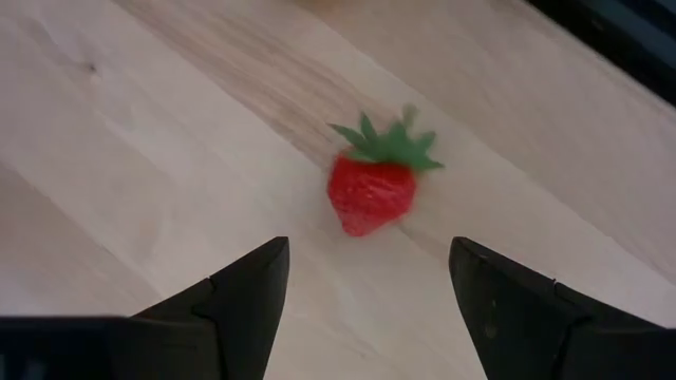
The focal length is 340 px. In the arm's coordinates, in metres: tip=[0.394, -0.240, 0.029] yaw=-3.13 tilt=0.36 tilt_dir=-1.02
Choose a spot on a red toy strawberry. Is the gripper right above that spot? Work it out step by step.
Red toy strawberry: pixel (369, 192)
Going straight down, the gripper lands at: (379, 239)
Error right in the picture ≈ -0.001 m
Error up in the picture ≈ 0.020 m
Picture right, in the arm's axes = (cos(yaw), sin(yaw)) = (cos(-3.13), sin(-3.13)) = (-1.000, -0.012)
Picture up, in the arm's axes = (-sin(yaw), cos(yaw)) = (0.012, -1.000)
Move = error right × picture right + error up × picture up = -0.001 × (-1.000, -0.012) + 0.020 × (0.012, -1.000) = (0.001, -0.020) m
Target = tip + move = (0.394, -0.240) + (0.001, -0.020) = (0.395, -0.260) m
Distance to move = √(0.001² + (-0.020)²) = 0.02002 m
Lined up (within 0.02 m)? 0.02002 ≥ 0.02, so no
